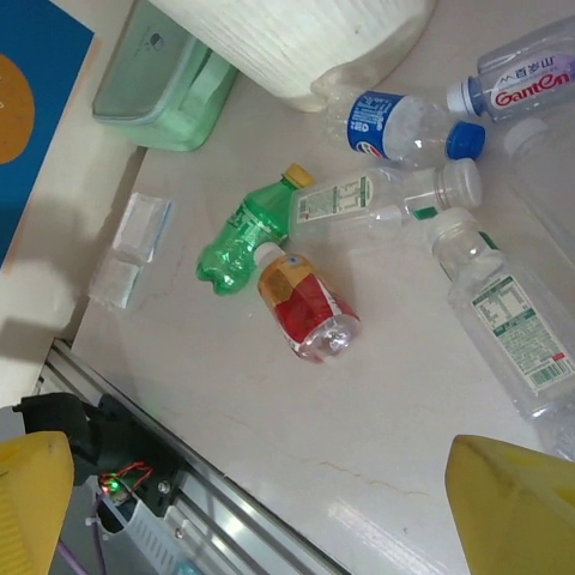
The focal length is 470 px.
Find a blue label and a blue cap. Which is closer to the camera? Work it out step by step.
Blue label: pixel (370, 113), depth ≈ 41.6 cm
Blue cap: pixel (466, 138), depth ≈ 37.7 cm
Comparison: 37.7 < 41.6
Closer to the camera: blue cap
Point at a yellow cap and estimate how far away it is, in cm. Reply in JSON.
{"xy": [296, 174], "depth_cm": 48.0}
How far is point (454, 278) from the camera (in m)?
0.343
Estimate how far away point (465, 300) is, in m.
0.322
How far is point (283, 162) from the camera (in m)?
0.559
